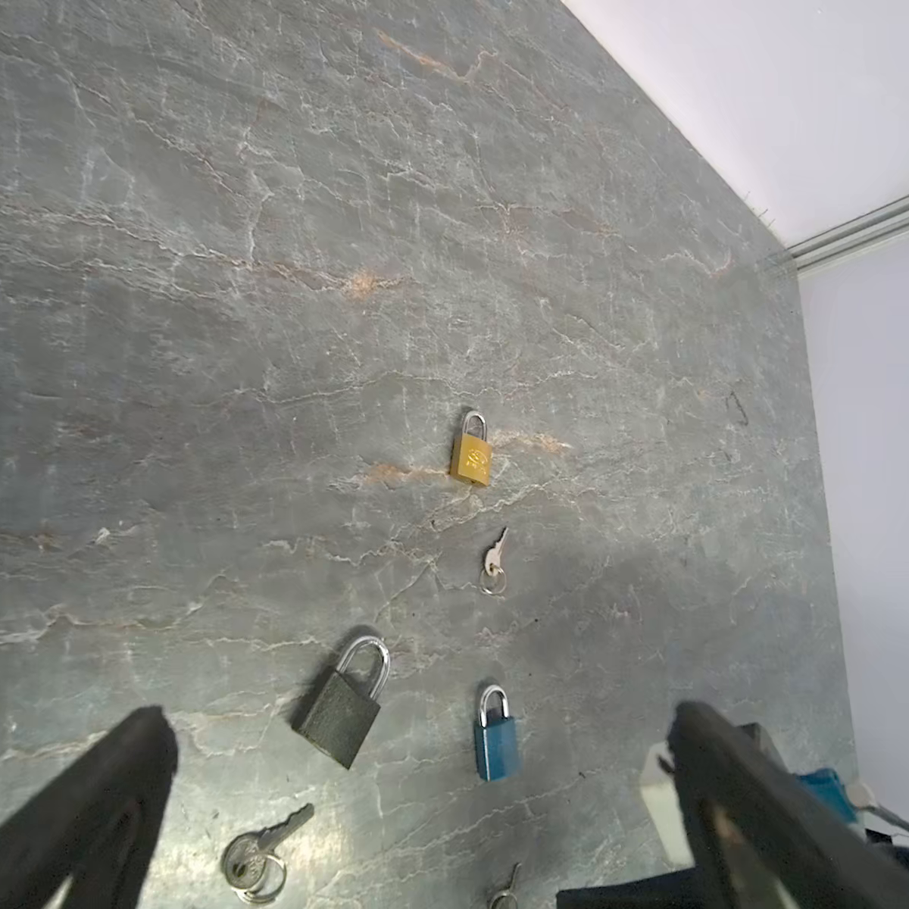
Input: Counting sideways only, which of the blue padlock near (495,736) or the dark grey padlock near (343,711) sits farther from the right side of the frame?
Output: the dark grey padlock
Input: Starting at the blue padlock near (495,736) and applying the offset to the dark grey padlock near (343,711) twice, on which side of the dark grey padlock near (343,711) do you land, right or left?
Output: left
